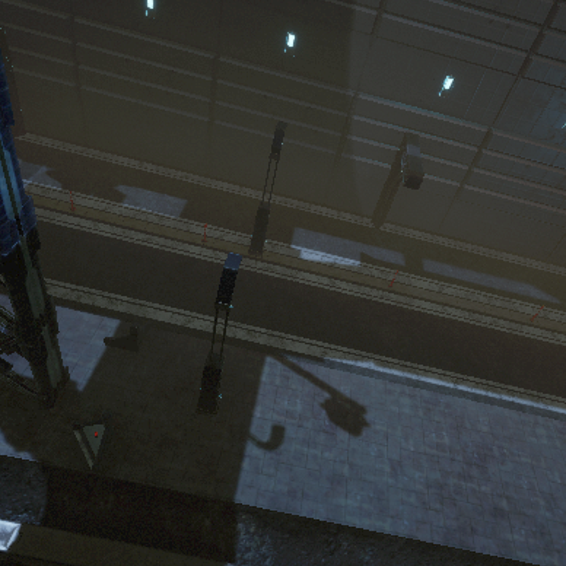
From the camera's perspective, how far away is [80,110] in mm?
22002

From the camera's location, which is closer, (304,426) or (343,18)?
(304,426)

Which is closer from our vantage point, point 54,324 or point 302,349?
point 54,324

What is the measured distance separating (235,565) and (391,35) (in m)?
18.3

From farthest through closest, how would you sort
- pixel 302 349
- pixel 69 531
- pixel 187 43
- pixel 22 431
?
pixel 187 43 → pixel 302 349 → pixel 22 431 → pixel 69 531

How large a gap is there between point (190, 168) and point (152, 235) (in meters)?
5.20

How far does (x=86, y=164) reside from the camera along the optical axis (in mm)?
22251

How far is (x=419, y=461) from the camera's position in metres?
14.6

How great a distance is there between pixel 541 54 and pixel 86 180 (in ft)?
64.5

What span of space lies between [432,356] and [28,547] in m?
13.6

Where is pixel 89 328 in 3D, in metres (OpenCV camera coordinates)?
(-6.33, 1.48, 15.95)

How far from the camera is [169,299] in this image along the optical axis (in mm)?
17406

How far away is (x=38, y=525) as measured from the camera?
478 inches

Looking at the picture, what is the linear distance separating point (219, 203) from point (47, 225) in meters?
7.16

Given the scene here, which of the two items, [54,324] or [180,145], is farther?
[180,145]

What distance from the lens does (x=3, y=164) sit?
880cm

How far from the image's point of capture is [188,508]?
13.0 metres

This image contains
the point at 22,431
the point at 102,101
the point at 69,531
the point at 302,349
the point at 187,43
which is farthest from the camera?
the point at 102,101

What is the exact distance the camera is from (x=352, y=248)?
21.4 meters

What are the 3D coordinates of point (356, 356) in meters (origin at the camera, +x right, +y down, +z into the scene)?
(2.75, 2.66, 17.07)

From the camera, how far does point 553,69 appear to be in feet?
56.5

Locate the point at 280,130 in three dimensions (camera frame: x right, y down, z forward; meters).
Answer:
(-0.03, -5.44, 16.38)

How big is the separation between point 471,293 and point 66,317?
16450 millimetres
